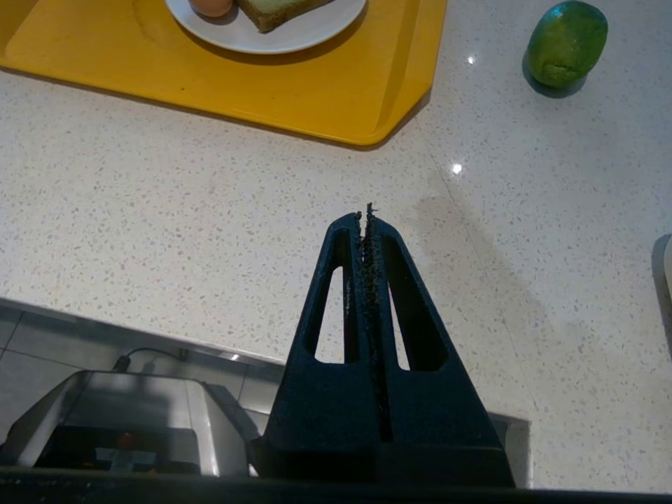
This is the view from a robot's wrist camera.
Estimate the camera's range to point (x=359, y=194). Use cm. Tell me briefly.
In camera coordinates, point (x=359, y=194) has a depth of 37.3 centimeters.

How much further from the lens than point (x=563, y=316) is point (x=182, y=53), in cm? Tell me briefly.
With point (x=563, y=316) set to zero depth, point (x=182, y=53) sits at 7.2 centimeters.

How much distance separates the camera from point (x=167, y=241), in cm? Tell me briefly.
From the viewpoint of this photo, point (x=167, y=241) is 34.4 centimeters away.

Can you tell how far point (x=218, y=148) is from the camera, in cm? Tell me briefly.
The distance between the lens and point (x=218, y=148) is 38.1 centimeters.

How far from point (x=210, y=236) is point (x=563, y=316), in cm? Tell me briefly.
Taking depth into account, point (x=563, y=316) and point (x=210, y=236) are 27.8 centimeters apart.

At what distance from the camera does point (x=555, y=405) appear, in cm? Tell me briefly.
From the viewpoint of this photo, point (x=555, y=405) is 32.1 centimeters away.

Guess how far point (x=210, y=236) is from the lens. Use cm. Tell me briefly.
Looking through the camera, point (x=210, y=236) is about 34.9 centimeters away.

